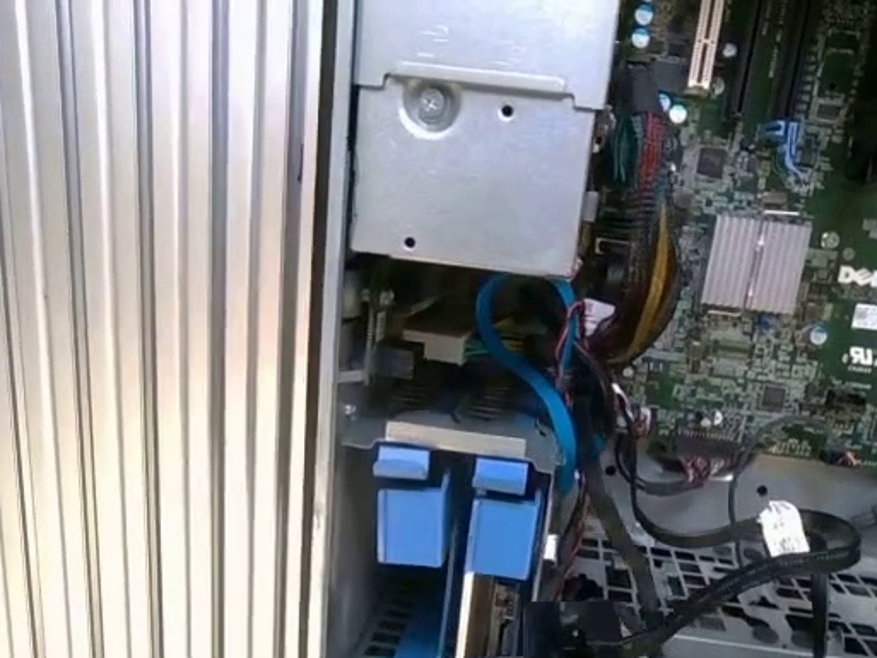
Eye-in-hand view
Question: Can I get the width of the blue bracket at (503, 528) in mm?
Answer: 21 mm.

